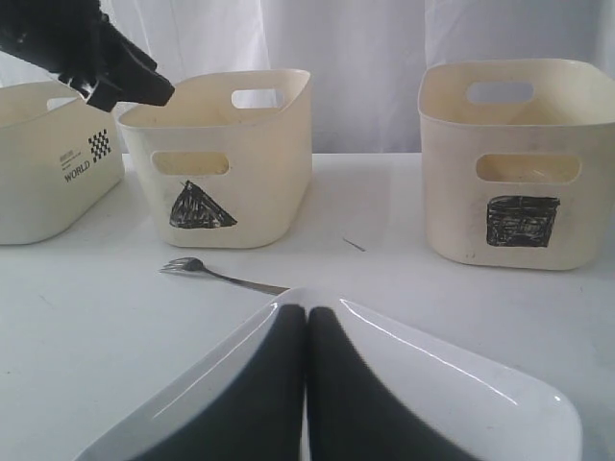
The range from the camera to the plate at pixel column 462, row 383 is 13.0 inches.
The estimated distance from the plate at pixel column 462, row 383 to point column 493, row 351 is 2.3 inches.
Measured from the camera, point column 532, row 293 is 17.1 inches away.
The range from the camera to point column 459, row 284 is 17.8 inches.
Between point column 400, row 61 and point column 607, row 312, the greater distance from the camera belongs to point column 400, row 61.
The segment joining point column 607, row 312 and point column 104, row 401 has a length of 16.3 inches.
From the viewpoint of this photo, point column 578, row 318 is 15.7 inches away.
